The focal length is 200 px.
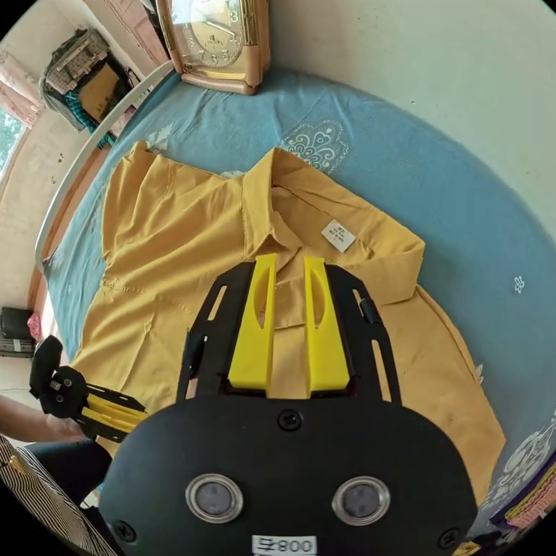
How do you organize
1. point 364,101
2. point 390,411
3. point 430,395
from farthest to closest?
1. point 364,101
2. point 430,395
3. point 390,411

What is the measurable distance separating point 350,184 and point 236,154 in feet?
0.634

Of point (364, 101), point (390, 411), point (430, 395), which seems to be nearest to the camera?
point (390, 411)

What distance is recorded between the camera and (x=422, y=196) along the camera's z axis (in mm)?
212

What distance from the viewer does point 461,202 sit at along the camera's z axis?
0.194 metres

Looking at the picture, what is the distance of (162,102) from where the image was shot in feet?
1.297

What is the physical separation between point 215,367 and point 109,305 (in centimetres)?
38.9

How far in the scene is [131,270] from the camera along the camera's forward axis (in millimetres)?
303

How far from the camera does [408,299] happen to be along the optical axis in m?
0.196

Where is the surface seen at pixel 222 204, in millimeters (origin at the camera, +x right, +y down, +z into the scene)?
(-78, -101, 265)

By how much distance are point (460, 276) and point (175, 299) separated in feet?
1.274

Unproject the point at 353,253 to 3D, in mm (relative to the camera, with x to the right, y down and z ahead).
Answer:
(87, -28, 224)

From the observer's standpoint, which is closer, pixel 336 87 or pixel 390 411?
pixel 390 411

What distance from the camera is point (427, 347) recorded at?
0.183m

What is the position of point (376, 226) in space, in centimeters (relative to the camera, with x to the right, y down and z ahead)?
(11.4, -5.9, 21.3)

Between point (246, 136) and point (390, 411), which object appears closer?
point (390, 411)

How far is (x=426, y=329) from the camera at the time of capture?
0.187m

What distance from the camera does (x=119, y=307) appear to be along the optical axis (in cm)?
30.6

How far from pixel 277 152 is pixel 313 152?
0.201 ft

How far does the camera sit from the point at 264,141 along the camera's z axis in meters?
0.286

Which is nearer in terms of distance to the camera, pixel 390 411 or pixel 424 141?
pixel 390 411

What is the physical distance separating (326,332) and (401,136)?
0.326 m

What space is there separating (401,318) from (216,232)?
0.824 feet
